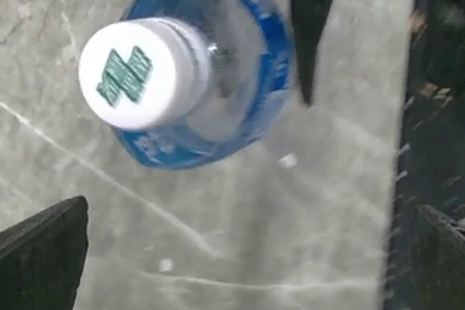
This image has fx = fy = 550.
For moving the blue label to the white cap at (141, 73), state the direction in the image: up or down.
Up
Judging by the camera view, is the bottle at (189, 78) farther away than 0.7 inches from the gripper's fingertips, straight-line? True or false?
True
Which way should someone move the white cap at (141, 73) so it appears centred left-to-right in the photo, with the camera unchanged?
Right
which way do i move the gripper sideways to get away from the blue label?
Right
